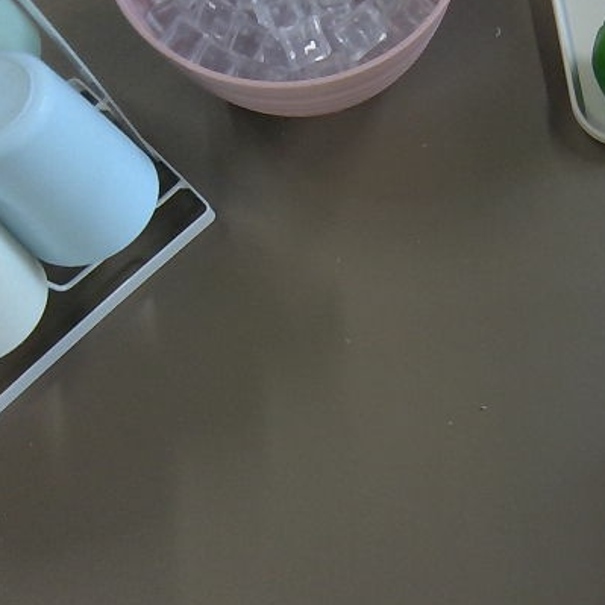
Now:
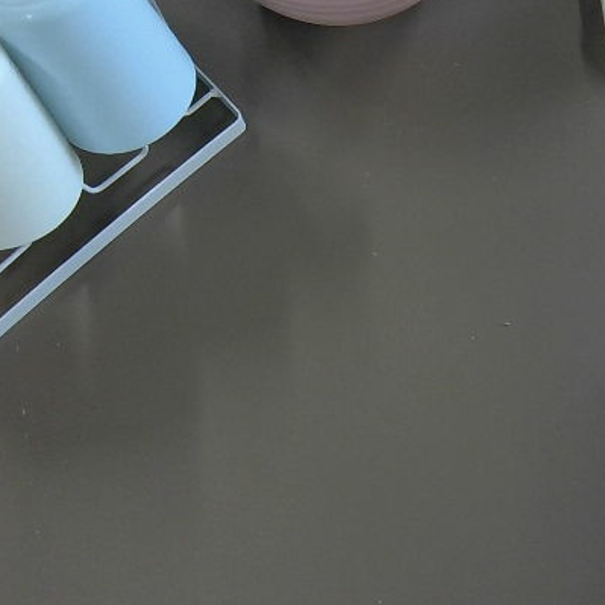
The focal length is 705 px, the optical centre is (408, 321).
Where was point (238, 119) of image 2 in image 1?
[207, 209]
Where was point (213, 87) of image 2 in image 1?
[180, 178]
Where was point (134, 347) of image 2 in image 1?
[107, 446]
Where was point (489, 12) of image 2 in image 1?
[455, 91]
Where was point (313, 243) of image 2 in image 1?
[286, 332]
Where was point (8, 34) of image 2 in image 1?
out of view
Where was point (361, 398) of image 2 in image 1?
[339, 490]
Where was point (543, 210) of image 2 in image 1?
[516, 290]
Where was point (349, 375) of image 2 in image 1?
[326, 467]
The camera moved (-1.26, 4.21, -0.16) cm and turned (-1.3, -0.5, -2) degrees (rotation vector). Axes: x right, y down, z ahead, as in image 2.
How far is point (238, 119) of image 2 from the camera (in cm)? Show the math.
In image 1: (207, 209)
Lens distortion: small
Without the rotation = (207, 209) rotated by (1.3, 0.5, 2) degrees = (217, 186)
Parallax in y = 186 − 119 = 67 px
Pixels from centre = 186 − 321 = -135 px
Depth = (focal length × move down − pixels from centre × move ahead) / parallax = (705 × 4.21 − (-135) × (-0.16)) / 67 = (2968.05 − 21.6) / 67 = 2946.45 / 67 = 44.0 cm
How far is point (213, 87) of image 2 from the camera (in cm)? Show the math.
In image 1: (180, 178)
Lens distortion: small
Without the rotation = (180, 178) rotated by (1.3, 0.5, 2) degrees = (191, 154)
Parallax in y = 154 − 87 = 67 px
Pixels from centre = 154 − 321 = -167 px
Depth = (focal length × move down − pixels from centre × move ahead) / parallax = (705 × 4.21 − (-167) × (-0.16)) / 67 = (2968.05 − 26.72) / 67 = 2941.33 / 67 = 43.9 cm
